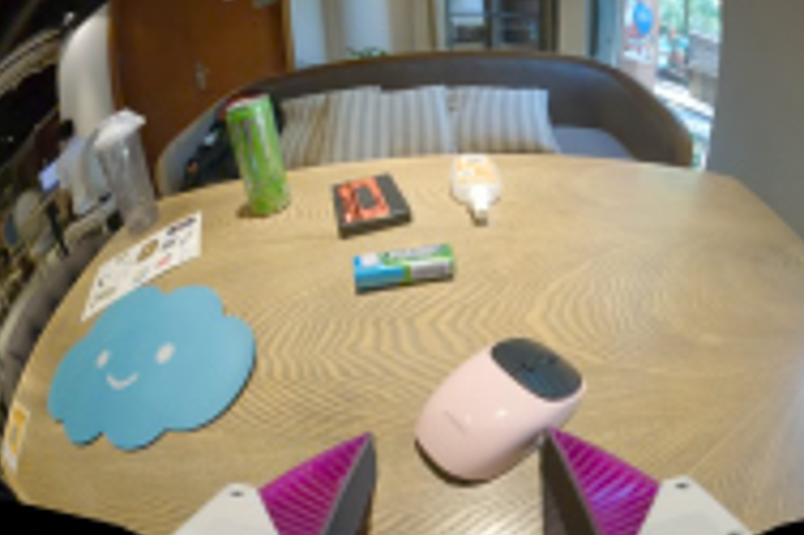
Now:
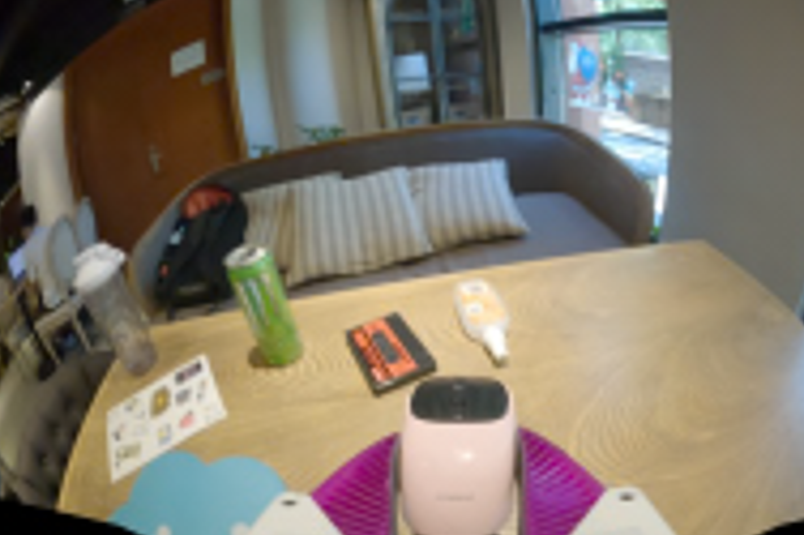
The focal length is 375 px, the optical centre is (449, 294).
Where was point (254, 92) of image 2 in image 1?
[307, 16]
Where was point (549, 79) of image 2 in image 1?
[605, 29]
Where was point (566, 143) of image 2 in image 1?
[611, 82]
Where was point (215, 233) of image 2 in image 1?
hidden
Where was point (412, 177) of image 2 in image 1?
[451, 96]
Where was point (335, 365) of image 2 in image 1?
[314, 214]
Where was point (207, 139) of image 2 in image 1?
[256, 58]
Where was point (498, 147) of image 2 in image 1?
[541, 78]
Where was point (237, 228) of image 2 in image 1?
hidden
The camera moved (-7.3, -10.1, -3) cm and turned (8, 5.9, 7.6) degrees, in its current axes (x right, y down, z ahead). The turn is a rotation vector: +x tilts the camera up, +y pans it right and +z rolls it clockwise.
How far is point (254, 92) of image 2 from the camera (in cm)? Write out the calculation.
Same point in image 1: (307, 16)
Lens distortion: too large to triangulate
Depth ~ 219.0 cm
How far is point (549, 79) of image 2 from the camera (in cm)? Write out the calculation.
Same point in image 1: (605, 29)
Lens distortion: too large to triangulate
Depth ~ 195.6 cm
